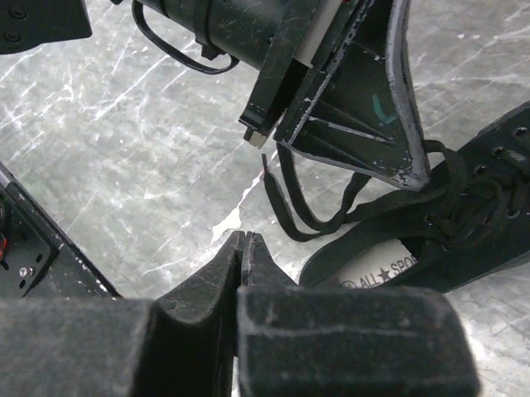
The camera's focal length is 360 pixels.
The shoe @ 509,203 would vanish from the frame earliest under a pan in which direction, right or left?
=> left
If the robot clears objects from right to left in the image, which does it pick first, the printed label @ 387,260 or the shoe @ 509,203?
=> the shoe
